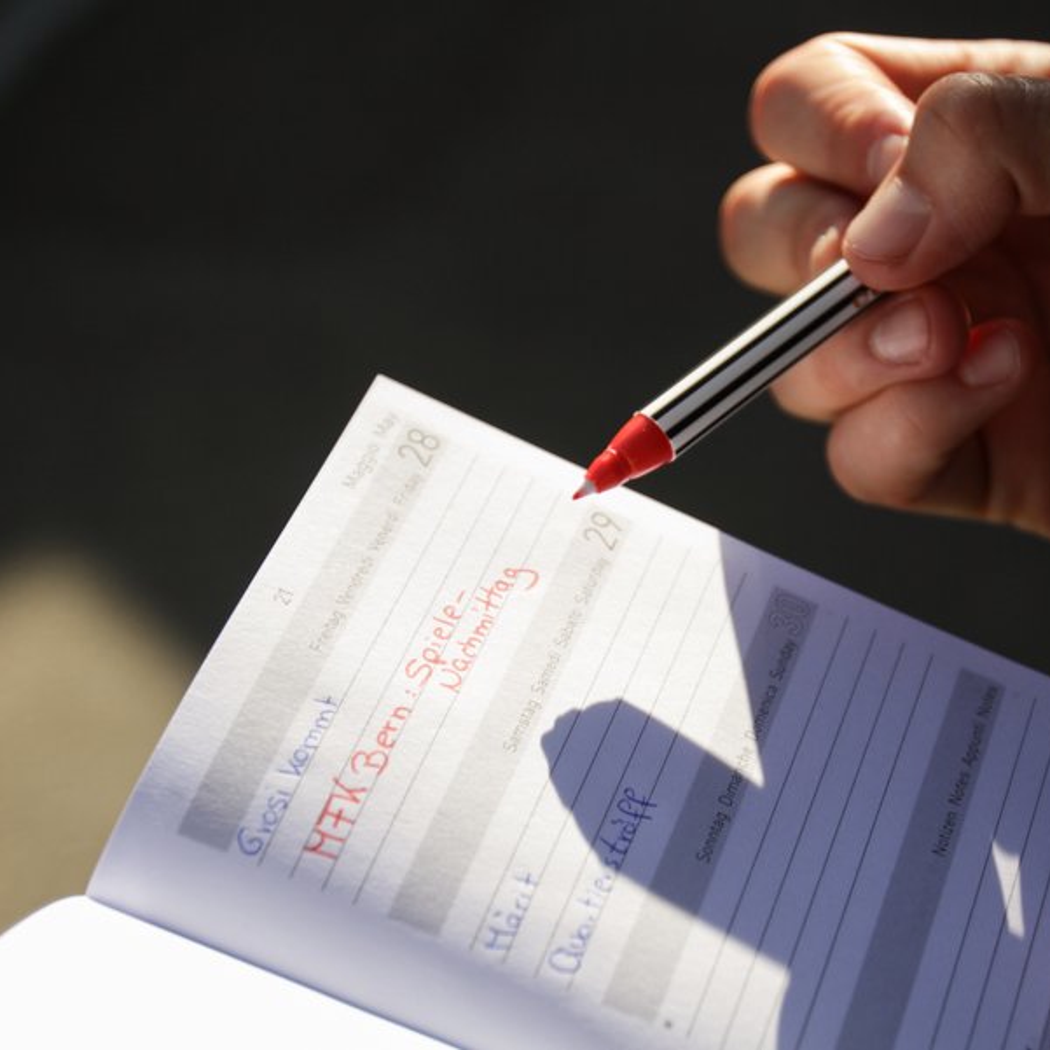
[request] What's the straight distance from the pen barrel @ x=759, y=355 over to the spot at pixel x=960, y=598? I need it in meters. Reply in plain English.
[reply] Best guess: 0.177m.
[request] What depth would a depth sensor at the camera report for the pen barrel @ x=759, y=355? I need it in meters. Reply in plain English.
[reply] That's 0.320m.
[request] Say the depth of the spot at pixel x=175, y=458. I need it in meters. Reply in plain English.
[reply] Around 0.456m.
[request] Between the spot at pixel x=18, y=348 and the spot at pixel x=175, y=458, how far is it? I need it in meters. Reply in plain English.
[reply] The distance is about 0.049m.
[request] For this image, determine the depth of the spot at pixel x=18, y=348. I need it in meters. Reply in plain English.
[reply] The depth is 0.460m.
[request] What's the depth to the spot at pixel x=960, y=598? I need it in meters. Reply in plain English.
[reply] That's 0.477m.
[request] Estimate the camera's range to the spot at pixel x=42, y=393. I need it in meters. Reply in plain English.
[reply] The depth is 0.456m.
